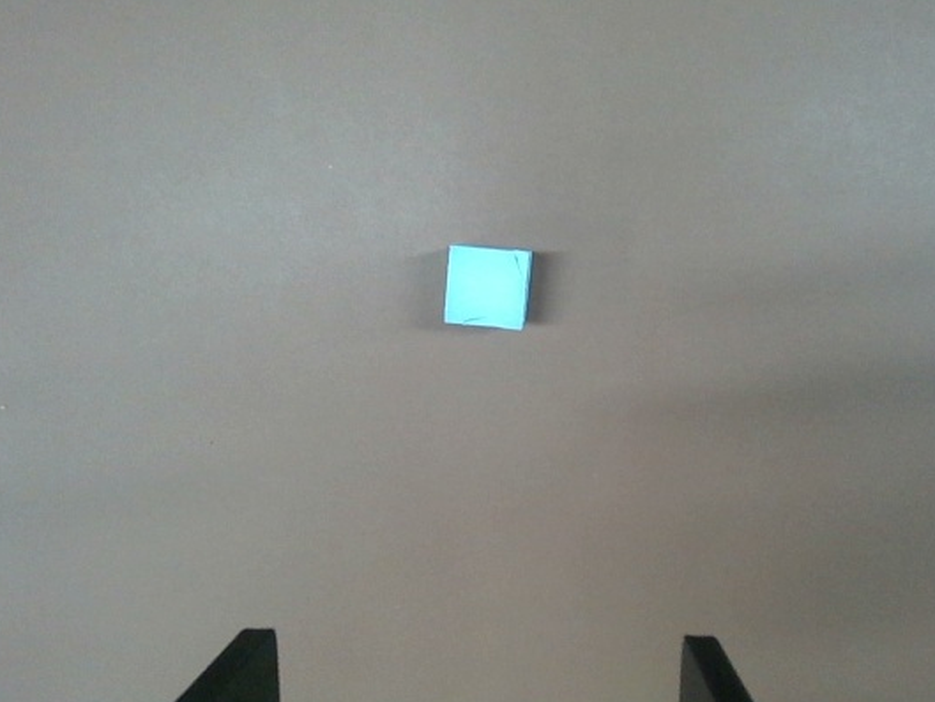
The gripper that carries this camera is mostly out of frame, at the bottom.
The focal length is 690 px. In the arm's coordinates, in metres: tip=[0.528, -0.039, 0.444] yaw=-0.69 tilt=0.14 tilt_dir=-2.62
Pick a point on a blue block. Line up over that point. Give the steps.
Blue block: pixel (486, 287)
Where the gripper would land: (536, 375)
Gap right in the image ≈ -0.034 m
Gap up in the image ≈ 0.079 m
Image right, in the arm's axes = (cos(yaw), sin(yaw)) = (cos(-0.69), sin(-0.69)) = (0.771, -0.637)
Image up, in the arm's axes = (-sin(yaw), cos(yaw)) = (0.637, 0.771)
Move = gap right × image right + gap up × image up = -0.034 × (0.771, -0.637) + 0.079 × (0.637, 0.771) = (0.024, 0.083) m
Goal = tip + move = (0.528, -0.039) + (0.024, 0.083) = (0.552, 0.044) m
Distance to move = √(0.024² + 0.083²) = 0.086 m
Lined up already (within 0.02 m)? 0.086 ≥ 0.02, so no
